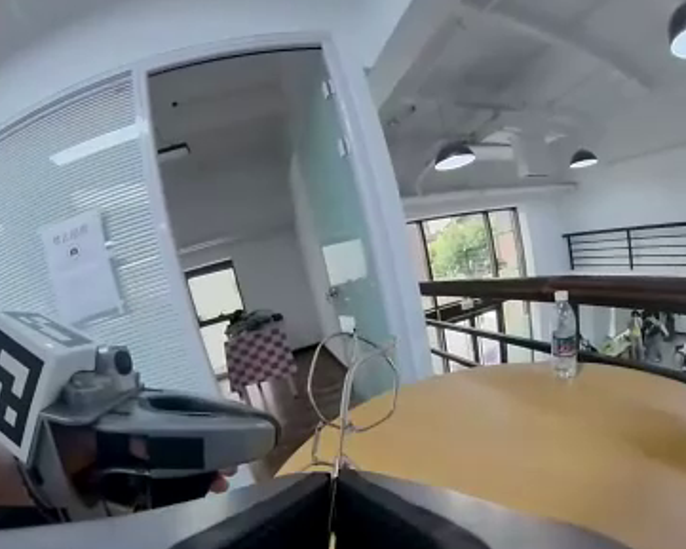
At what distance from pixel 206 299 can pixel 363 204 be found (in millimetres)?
3585

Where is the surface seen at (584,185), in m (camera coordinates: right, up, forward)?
(5.221, 2.159, 5.272)

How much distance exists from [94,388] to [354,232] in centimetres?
149.0

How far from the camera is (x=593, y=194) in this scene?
5107mm

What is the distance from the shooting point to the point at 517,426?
501 mm

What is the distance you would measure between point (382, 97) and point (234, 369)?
103.95 inches

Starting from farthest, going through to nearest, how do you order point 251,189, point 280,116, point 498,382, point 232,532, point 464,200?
point 464,200
point 251,189
point 280,116
point 498,382
point 232,532

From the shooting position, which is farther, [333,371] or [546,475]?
[333,371]

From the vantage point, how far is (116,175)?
1.096 metres

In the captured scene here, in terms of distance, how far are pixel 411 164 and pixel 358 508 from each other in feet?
16.495

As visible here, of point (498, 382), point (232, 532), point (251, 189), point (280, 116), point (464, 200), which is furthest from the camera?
point (464, 200)

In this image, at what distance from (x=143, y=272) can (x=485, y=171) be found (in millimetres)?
5846

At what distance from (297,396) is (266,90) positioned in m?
3.326

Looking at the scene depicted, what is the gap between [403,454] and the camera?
1.712ft

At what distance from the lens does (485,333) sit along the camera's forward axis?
117.5 cm

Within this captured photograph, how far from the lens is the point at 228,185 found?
3950 mm

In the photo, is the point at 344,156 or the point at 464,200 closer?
the point at 344,156

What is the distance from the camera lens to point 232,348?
8.869 feet

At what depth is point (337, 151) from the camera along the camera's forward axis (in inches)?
61.28

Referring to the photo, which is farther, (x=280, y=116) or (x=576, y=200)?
(x=576, y=200)

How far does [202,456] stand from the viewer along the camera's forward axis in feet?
0.445

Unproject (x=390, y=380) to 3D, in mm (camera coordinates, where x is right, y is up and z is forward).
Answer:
(261, -571, 1469)

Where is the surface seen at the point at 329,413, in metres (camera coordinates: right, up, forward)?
(-0.117, -1.216, 2.330)
